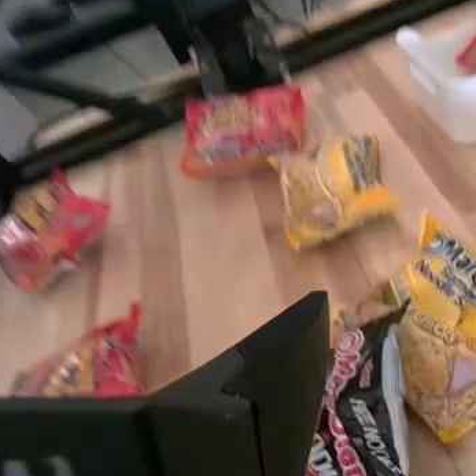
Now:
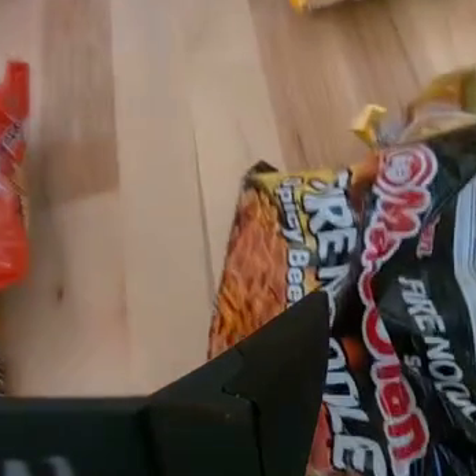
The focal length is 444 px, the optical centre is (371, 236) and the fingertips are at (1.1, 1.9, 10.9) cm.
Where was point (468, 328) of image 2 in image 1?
[389, 423]
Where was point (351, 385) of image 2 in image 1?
[327, 456]
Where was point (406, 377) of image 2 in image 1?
[352, 447]
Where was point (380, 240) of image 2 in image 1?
[337, 380]
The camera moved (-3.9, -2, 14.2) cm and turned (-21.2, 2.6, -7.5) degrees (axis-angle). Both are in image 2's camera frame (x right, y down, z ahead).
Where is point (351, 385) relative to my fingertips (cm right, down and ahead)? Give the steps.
In image 1: (327, 456)
Lens distortion: small
Corrected for the turn = (327, 456) rotated by (21.2, -2.6, 7.5) degrees = (296, 269)
Disparity in y = 269 - 385 = -116 px
Pixels from centre = 269 - 236 = 33 px
Depth = (focal length × move down - pixels from centre × move ahead) / disparity = (444 × (-2) - 33 × 14.2) / (-116) = (-888 - 468.6) / (-116) = -1356.6 / (-116) = 11.7 cm
Right of the camera = (x - centre x) × depth / focal length = (351 - 371) × 11.7 / 444 = -0.5 cm
Down from the camera = (y - centre y) × depth / focal length = (385 - 236) × 11.7 / 444 = 3.9 cm
Offset = (right, down, depth) - fingertips = (-0.5, 3.9, 11.7) - (1.1, 1.9, 10.9) = (-1.6, 2.0, 0.8) cm
Between the fingers? no
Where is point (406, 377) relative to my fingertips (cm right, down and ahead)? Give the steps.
In image 1: (352, 447)
Lens distortion: small
Corrected for the turn = (352, 447) rotated by (21.2, -2.6, 7.5) degrees = (320, 265)
Disparity in y = 265 - 377 = -112 px
Pixels from centre = 265 - 236 = 29 px
Depth = (focal length × move down - pixels from centre × move ahead) / disparity = (444 × (-2) - 29 × 14.2) / (-112) = (-888 - 411.8) / (-112) = -1299.8 / (-112) = 11.6 cm
Right of the camera = (x - centre x) × depth / focal length = (406 - 371) × 11.6 / 444 = 0.9 cm
Down from the camera = (y - centre y) × depth / focal length = (377 - 236) × 11.6 / 444 = 3.7 cm
Offset = (right, down, depth) - fingertips = (0.9, 3.7, 11.6) - (1.1, 1.9, 10.9) = (-0.2, 1.8, 0.7) cm
Between the fingers? no
